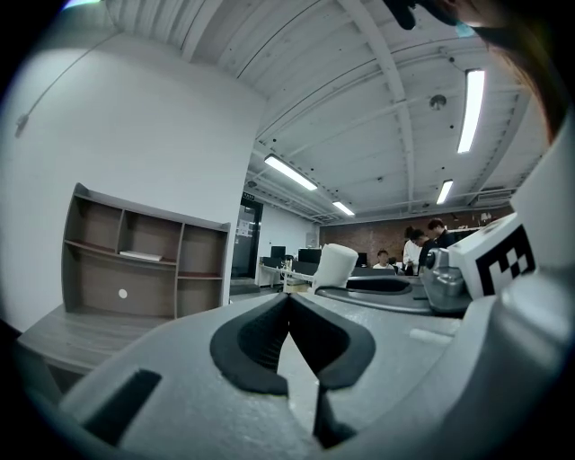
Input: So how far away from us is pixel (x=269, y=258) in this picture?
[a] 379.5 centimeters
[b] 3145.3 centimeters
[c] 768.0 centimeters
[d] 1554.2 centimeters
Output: a
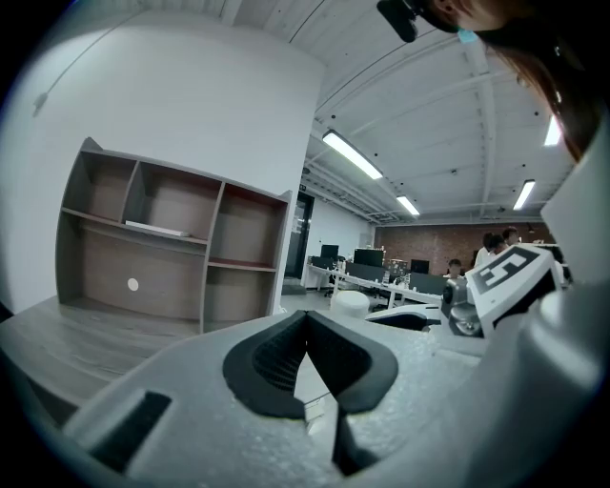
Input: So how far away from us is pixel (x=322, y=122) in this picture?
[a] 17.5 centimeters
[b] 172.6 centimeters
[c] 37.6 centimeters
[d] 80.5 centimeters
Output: b
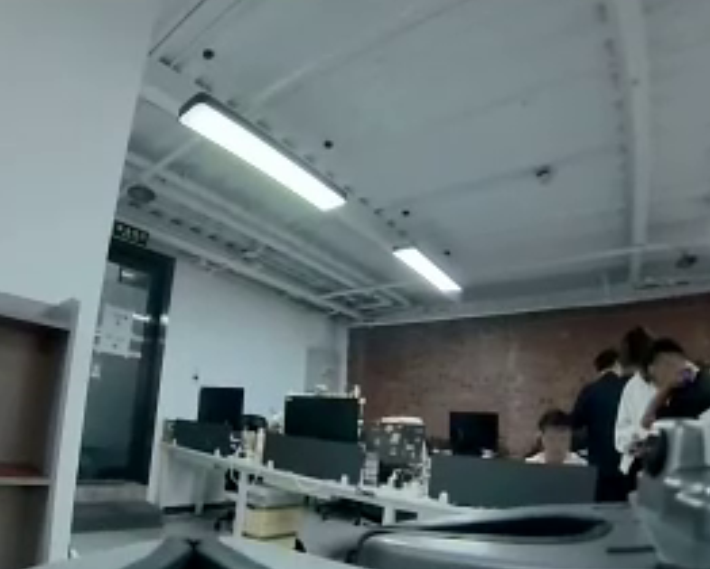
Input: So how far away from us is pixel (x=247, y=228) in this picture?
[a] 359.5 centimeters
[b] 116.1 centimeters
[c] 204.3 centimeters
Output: a
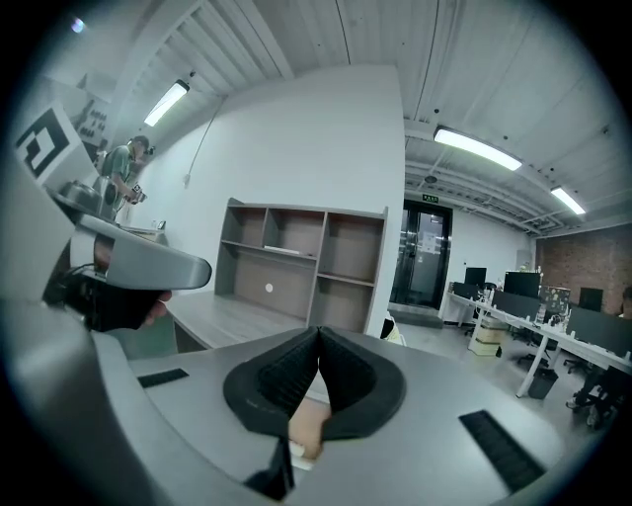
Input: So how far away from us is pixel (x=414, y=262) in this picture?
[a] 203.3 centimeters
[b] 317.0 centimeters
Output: b
